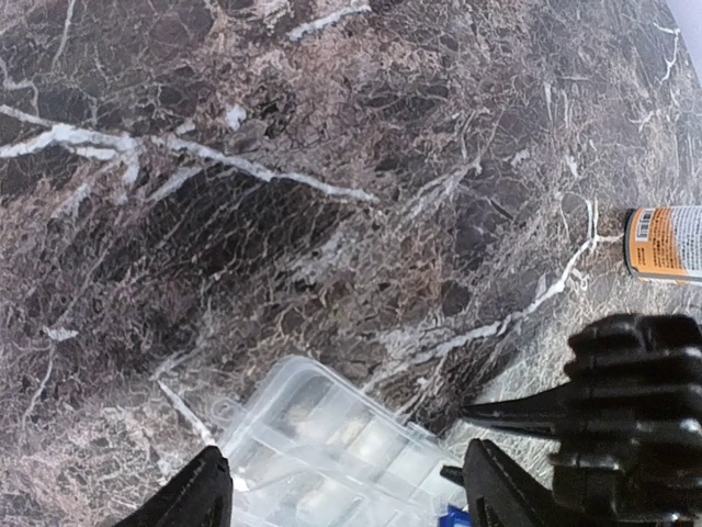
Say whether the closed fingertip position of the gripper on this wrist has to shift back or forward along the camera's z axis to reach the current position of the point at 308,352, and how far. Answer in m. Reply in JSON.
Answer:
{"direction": "forward", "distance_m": 0.048}

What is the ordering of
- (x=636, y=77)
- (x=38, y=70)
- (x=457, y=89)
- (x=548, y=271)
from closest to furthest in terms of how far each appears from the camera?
(x=38, y=70), (x=457, y=89), (x=548, y=271), (x=636, y=77)

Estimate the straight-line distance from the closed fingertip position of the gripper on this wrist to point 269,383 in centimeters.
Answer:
5.3

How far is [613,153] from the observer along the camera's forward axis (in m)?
0.203

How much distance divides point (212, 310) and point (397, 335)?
0.074 m

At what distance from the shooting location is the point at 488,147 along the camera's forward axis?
16.3 centimetres

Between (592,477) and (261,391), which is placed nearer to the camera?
(592,477)

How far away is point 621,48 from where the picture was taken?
211 millimetres

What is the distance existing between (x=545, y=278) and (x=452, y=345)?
0.069 meters

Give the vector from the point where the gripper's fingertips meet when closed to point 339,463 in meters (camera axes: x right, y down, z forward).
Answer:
(-0.003, 0.032, 0.055)

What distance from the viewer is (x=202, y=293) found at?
12.6 cm

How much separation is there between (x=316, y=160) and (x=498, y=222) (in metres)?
0.091

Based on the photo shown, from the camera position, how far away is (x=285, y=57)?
0.129 metres

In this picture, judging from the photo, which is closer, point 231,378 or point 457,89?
point 231,378

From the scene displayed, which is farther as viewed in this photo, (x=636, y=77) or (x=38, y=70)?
(x=636, y=77)

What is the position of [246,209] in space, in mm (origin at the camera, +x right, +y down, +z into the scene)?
(-34, -20, 129)

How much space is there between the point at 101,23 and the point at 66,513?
0.660 feet

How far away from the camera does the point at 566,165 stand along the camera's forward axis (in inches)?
7.26

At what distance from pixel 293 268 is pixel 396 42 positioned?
0.108 m

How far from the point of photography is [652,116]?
0.228m

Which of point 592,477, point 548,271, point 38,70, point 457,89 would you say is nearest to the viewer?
point 592,477

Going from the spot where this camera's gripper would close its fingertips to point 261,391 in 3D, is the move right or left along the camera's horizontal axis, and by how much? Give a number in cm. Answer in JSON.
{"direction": "left", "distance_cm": 3.3}

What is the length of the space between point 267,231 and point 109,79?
8.4 cm

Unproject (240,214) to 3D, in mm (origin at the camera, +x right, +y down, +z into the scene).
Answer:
(-35, -18, 129)

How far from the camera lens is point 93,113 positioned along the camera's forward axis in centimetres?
10.7

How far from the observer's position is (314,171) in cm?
13.7

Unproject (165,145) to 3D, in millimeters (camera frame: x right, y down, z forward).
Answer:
(-62, -42, 118)
